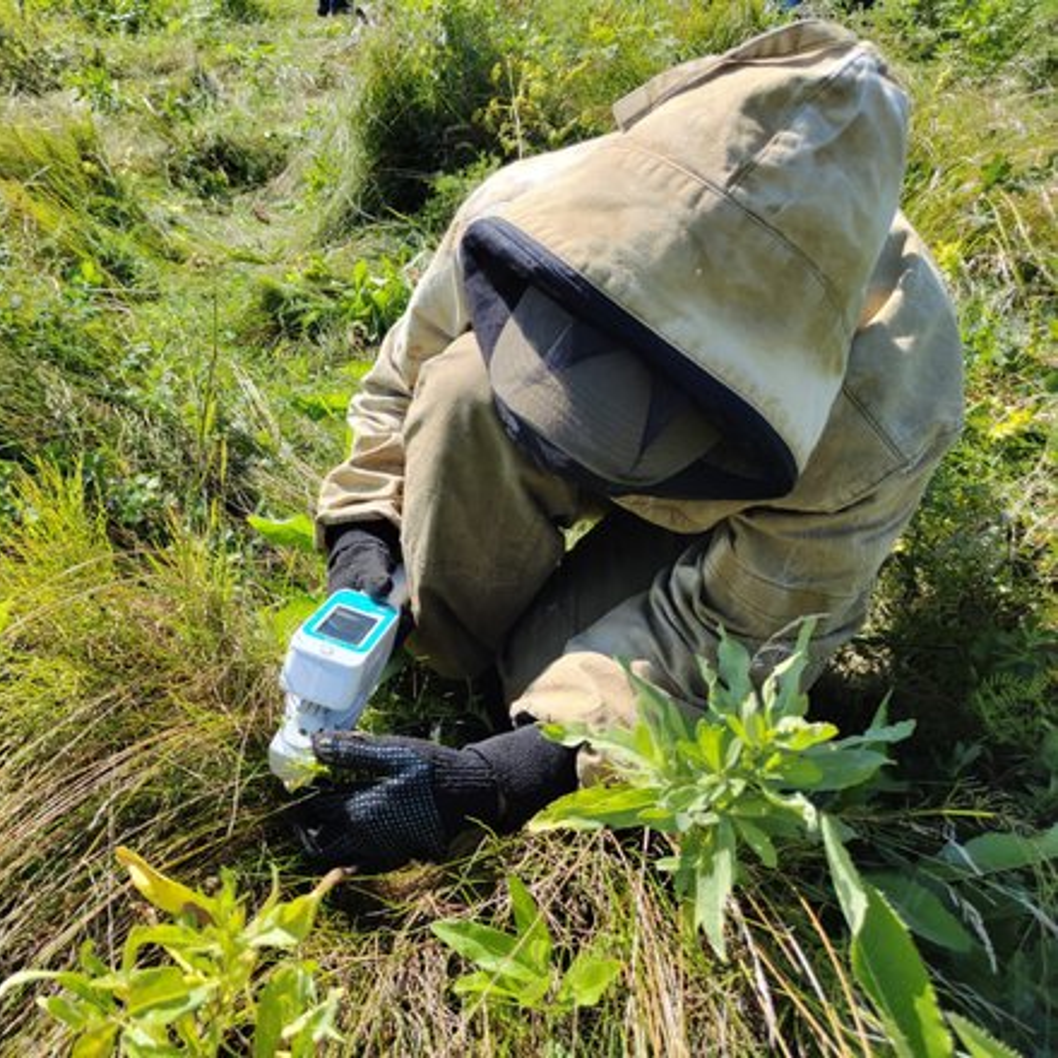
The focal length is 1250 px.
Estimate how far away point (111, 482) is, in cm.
137.9
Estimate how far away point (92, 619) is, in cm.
111.4
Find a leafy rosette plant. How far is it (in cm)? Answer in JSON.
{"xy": [722, 773], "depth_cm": 80.7}
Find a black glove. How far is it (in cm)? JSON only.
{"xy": [424, 794], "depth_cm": 104.5}
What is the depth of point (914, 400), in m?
0.985
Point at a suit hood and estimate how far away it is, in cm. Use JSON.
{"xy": [698, 268], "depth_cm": 85.6}
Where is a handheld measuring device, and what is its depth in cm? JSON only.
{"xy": [333, 672], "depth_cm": 105.9}
